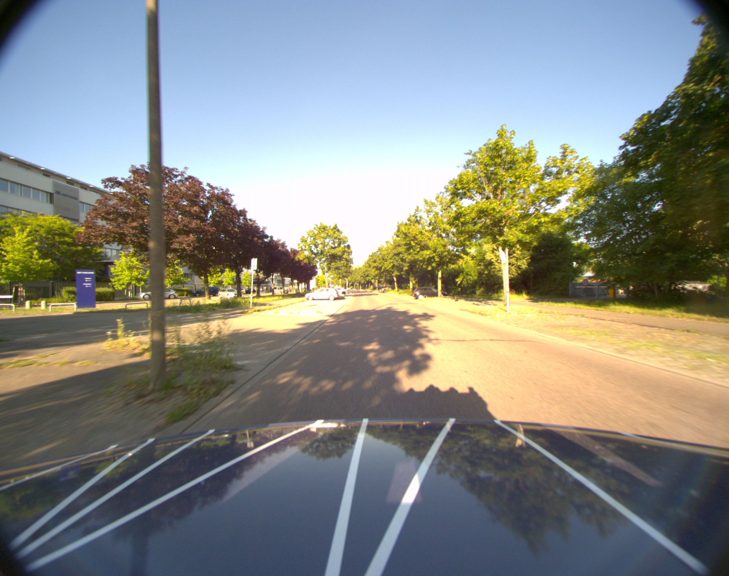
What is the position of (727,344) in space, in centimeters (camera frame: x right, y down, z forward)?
(976, 145, 690)

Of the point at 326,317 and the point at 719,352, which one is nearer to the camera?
the point at 719,352

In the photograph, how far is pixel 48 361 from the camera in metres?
5.63

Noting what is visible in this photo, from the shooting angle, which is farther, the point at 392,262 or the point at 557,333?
the point at 392,262

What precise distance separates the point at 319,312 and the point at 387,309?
5.16 meters

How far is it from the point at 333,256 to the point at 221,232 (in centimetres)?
1304

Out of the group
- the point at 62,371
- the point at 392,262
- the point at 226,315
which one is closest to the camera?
the point at 62,371

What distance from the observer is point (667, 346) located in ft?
22.5

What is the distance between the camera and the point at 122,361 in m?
5.69

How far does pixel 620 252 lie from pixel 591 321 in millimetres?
6666

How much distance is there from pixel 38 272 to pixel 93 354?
30.1 meters

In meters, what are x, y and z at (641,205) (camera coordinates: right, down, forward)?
(17.24, -5.31, 15.98)

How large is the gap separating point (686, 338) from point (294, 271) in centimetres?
5211

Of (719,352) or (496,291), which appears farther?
(496,291)

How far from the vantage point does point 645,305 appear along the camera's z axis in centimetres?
1454

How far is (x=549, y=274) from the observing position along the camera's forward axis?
2690 cm

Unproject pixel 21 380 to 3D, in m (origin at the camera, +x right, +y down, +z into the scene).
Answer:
(-6.13, 1.59, 4.56)

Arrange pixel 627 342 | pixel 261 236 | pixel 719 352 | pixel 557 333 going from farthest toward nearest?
pixel 261 236 > pixel 557 333 > pixel 627 342 > pixel 719 352

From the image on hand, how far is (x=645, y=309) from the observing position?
1307 centimetres

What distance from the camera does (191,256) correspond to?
21177mm

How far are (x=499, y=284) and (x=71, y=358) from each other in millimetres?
35052

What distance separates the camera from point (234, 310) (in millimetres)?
16802

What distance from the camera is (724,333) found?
7911 mm
